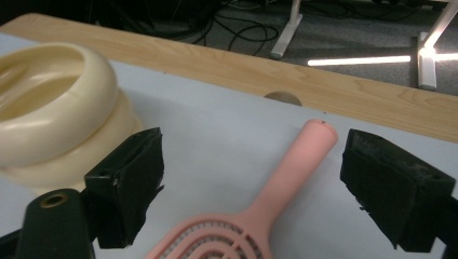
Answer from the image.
**If I put my fingers on the left side of the pink hairbrush, from the camera's view, are they between the pink hairbrush and the handle?**
no

**Told to pick the object farther left in the photo, which should the robot choose: the handle or the pink hairbrush?**
the pink hairbrush

**Suppose a haze effect is added that grows stronger toward the top of the picture; which of the handle or the pink hairbrush looks hazier?**
the handle

